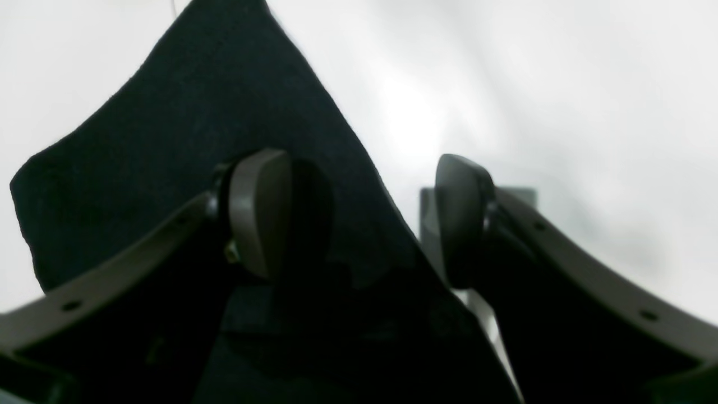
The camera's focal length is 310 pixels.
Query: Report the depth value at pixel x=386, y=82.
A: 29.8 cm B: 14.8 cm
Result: B
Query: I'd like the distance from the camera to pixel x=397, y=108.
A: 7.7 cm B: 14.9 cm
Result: B
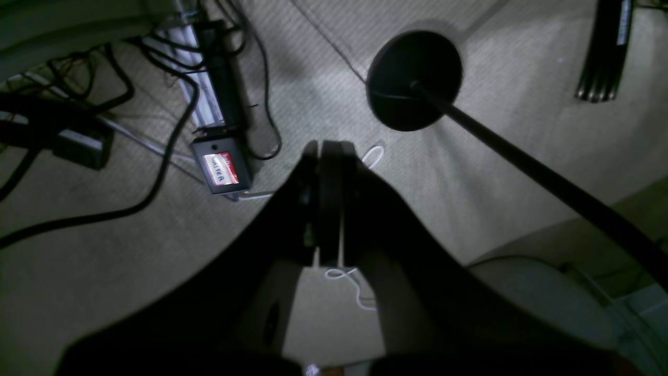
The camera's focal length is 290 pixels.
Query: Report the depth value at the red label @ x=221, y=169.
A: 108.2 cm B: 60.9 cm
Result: B
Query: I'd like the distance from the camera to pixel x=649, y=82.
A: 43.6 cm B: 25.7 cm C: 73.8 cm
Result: C
